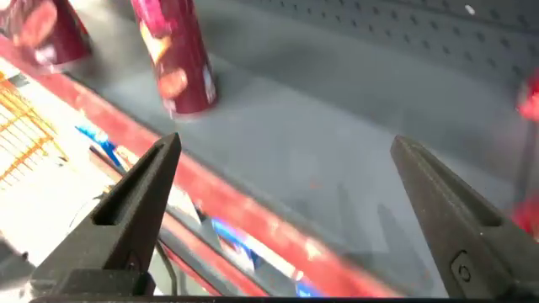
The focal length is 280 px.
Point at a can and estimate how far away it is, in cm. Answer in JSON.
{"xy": [167, 20], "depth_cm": 23.2}
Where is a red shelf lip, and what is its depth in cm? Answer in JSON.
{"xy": [338, 279], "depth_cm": 21.7}
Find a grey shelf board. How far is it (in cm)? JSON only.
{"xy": [324, 92], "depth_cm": 33.4}
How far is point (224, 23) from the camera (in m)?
0.459
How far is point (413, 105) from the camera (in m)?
0.313
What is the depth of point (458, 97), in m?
0.317
